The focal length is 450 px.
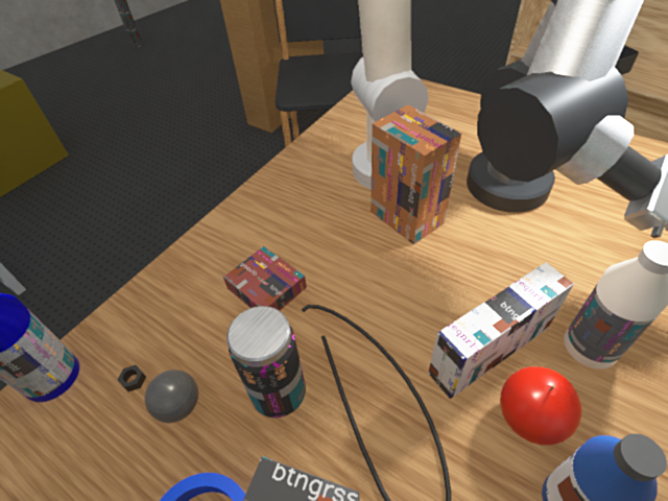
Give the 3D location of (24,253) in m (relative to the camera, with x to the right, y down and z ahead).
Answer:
(-1.331, 0.011, 1.914)

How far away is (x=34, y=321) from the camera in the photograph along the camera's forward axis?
1.581 ft

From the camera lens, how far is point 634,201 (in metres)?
0.486

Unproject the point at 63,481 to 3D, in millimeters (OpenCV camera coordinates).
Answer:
(-285, 244, 469)

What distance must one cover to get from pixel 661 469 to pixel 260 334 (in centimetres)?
32.7

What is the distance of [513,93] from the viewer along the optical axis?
43.2cm

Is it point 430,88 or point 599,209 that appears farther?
point 430,88

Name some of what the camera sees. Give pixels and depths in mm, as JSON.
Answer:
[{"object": "jar", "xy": [267, 360], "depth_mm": 405}, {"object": "box", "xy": [265, 281], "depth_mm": 596}, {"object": "ball", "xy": [171, 396], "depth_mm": 470}, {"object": "bottle", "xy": [620, 308], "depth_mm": 443}]

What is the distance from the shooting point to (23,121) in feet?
6.963

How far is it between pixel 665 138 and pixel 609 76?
1447 millimetres

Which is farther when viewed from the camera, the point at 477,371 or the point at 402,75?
the point at 402,75

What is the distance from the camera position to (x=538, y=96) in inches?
16.23

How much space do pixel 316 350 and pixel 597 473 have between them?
0.312 m

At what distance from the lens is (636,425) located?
47.7 centimetres

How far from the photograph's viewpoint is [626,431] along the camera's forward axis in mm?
473

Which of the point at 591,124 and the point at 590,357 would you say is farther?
the point at 590,357

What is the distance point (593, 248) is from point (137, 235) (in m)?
1.802

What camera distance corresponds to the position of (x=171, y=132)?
97.38 inches
